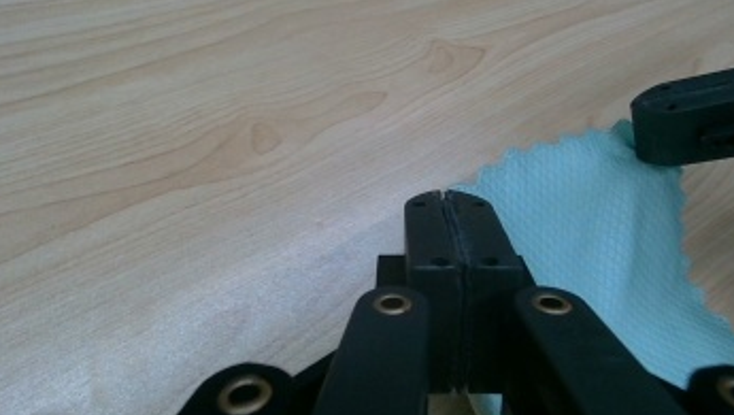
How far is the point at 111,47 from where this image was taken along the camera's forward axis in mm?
194

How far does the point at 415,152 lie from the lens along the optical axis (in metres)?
0.190

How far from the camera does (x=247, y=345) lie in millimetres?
139

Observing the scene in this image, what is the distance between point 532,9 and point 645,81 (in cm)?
7.6

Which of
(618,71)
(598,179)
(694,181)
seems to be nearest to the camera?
(598,179)

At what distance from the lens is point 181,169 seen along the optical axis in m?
0.168

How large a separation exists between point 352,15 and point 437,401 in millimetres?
183

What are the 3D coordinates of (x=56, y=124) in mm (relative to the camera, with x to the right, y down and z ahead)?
(-110, -29, 170)

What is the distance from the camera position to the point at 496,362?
0.259ft

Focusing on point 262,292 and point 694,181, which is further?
point 694,181

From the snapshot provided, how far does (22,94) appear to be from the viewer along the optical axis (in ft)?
0.572

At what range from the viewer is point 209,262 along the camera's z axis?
15.1cm

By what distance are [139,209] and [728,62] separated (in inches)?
13.15

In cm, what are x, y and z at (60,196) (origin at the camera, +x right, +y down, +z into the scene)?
(-9.9, -0.3, 15.6)

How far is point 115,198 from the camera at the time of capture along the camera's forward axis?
158 mm

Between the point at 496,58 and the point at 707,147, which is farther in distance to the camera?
the point at 496,58

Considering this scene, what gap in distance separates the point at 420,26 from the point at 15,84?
17.4cm

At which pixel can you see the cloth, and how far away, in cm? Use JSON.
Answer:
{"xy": [588, 213], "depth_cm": 14.8}
